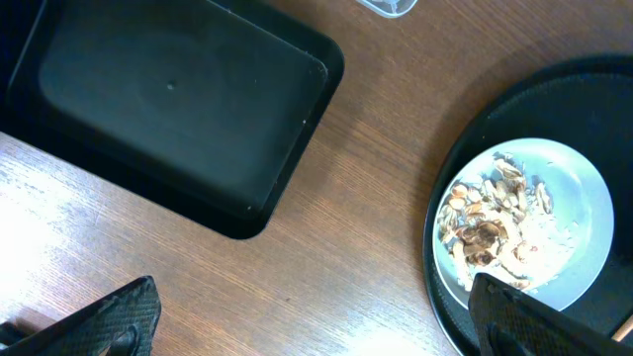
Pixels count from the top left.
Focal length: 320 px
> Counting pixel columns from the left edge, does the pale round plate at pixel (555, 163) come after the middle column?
Yes.
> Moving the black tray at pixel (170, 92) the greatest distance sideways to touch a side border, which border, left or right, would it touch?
Right.
